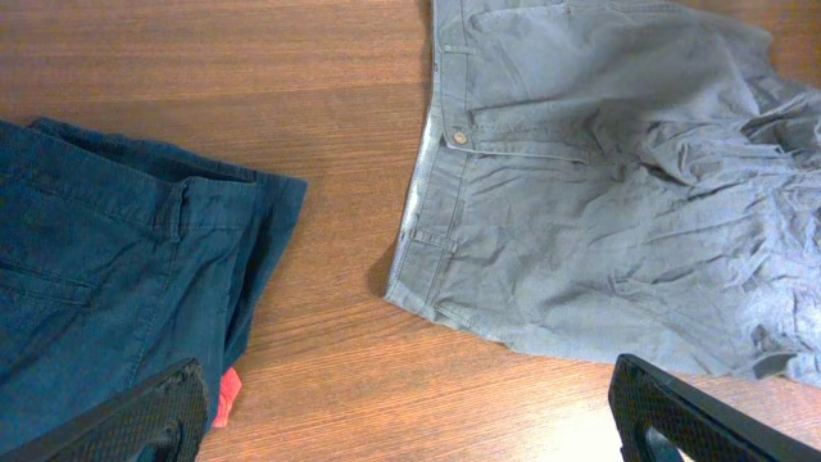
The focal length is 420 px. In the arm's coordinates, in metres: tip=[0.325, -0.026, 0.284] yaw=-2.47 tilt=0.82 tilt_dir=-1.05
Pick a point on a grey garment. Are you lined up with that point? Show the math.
Grey garment: pixel (611, 232)
Going straight down, the gripper lands at: (356, 381)
Gap right in the picture ≈ 0.275 m
Gap up in the picture ≈ 0.157 m
Picture right, in the arm's axes = (cos(yaw), sin(yaw)) = (cos(-2.47), sin(-2.47)) = (-0.783, -0.622)
Picture up, in the arm's axes = (-sin(yaw), cos(yaw)) = (0.622, -0.783)
Move = gap right · picture right + gap up · picture up = 0.275 · (-0.783, -0.622) + 0.157 · (0.622, -0.783) = (-0.118, -0.294) m
Goal = tip + move = (0.325, -0.026) + (-0.118, -0.294) = (0.207, -0.320) m
Distance to move = √((-0.118)² + (-0.294)²) = 0.317 m
Lined up (within 0.02 m)? 0.317 ≥ 0.02, so no
